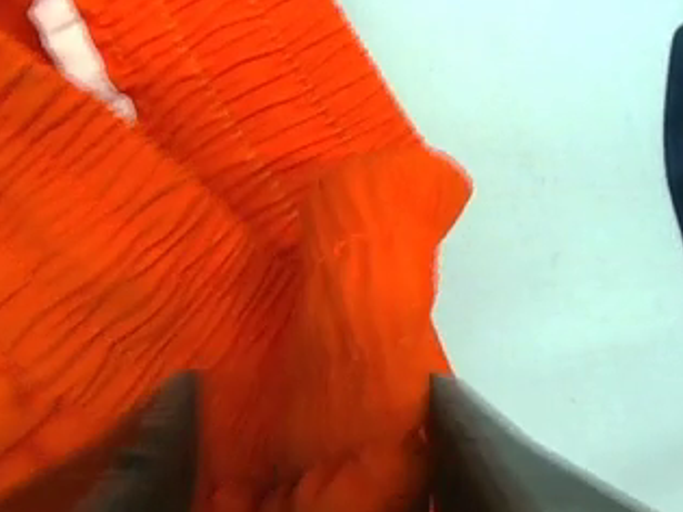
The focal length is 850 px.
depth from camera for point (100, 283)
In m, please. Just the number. 0.163
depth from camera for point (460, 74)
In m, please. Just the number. 0.350
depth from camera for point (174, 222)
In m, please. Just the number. 0.167
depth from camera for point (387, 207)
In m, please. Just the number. 0.143
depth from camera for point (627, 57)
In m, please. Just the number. 0.421
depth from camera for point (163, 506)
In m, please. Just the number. 0.112
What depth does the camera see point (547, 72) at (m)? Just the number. 0.382
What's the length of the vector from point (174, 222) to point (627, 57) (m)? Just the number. 0.319
